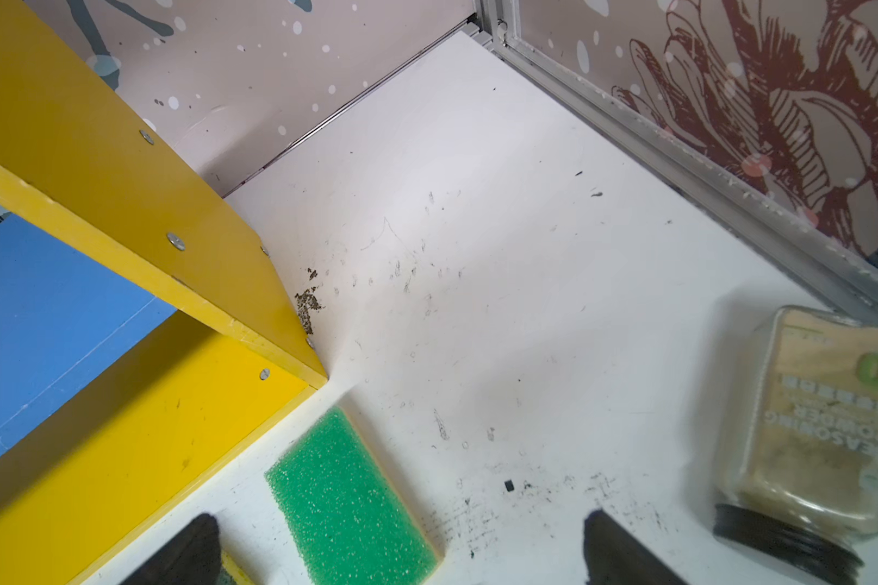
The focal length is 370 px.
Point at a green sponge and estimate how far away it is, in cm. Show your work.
Position in the image: (367, 553)
Endpoints: (301, 557), (396, 495)
Apparent span = sqrt((396 - 301)**2 + (557 - 495)**2) = 113 px
Physical span ~ 7.0 cm
Depth = focal length * physical span / apparent span = 370 * 7.0 / 113 = 22.9 cm
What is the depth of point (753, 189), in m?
0.280
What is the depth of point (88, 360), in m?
0.172
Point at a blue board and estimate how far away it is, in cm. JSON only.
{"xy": [27, 318], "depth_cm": 20.7}
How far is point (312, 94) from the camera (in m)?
0.457
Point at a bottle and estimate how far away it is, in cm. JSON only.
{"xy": [810, 435], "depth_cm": 15.0}
